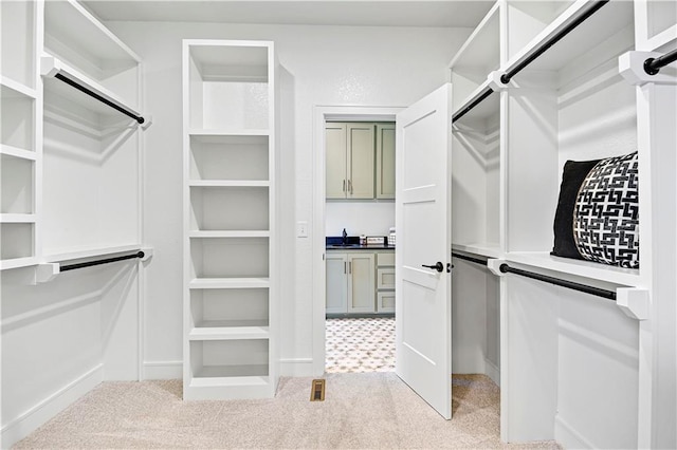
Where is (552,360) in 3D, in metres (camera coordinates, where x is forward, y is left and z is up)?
(1.93, -1.09, -0.69)

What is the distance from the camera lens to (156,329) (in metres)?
2.80

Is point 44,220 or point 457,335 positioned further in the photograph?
point 457,335

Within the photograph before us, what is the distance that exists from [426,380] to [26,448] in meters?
2.18

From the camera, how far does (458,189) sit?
115 inches

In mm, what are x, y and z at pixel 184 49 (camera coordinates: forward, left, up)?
(2439, 984, 1126)

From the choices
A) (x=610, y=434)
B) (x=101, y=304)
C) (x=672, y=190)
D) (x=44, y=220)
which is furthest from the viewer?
(x=101, y=304)

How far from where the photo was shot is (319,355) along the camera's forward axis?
2.84m

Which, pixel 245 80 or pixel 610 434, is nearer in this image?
pixel 610 434

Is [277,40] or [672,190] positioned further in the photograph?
[277,40]

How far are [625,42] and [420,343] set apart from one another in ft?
6.29

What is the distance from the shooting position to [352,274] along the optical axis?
4.63m

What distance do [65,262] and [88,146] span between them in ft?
2.87

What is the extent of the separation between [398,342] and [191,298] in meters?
1.50

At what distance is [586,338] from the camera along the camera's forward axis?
1747 millimetres

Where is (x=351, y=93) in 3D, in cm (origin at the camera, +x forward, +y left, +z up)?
(288, -10, 99)

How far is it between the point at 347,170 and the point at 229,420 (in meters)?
3.23

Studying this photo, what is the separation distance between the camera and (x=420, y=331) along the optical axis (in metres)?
2.54

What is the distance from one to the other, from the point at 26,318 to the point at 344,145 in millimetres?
3543

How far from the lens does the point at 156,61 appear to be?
279 cm

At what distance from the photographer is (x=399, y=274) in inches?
112

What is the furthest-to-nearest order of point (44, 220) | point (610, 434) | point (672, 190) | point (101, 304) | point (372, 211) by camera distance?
1. point (372, 211)
2. point (101, 304)
3. point (44, 220)
4. point (610, 434)
5. point (672, 190)

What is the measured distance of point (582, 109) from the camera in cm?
178
